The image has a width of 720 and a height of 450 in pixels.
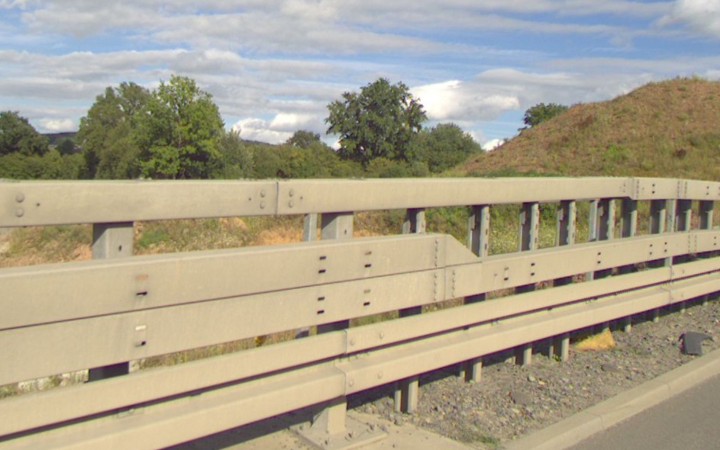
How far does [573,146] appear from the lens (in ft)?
263

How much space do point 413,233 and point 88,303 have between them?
40178mm

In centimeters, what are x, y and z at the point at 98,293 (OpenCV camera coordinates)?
(-1533, 394, 4296)

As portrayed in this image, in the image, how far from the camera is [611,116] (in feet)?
269

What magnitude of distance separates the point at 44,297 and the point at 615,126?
59.0 meters

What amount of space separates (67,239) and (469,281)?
112 ft

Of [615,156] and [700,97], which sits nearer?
[615,156]

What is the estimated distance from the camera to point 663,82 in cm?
8404

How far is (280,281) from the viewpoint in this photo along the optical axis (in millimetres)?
42479

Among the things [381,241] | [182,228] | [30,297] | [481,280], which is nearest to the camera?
[381,241]

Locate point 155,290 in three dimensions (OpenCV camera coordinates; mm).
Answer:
(-11911, 3692, 43121)

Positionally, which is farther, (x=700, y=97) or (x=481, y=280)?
(x=700, y=97)

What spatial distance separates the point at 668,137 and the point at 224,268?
4911cm

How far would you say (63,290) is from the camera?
43979mm

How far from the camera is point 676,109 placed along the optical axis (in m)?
79.1

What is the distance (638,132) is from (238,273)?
49.0 meters

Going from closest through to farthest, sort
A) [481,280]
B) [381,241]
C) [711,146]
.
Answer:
[381,241] < [481,280] < [711,146]

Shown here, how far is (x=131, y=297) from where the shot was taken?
4262 centimetres

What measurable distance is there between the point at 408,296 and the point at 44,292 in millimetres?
28179

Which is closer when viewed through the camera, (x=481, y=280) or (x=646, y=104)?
(x=481, y=280)

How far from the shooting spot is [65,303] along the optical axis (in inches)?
1585

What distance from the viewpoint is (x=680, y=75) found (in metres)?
84.2

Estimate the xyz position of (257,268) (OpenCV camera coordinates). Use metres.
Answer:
(-6.00, 2.45, 43.58)
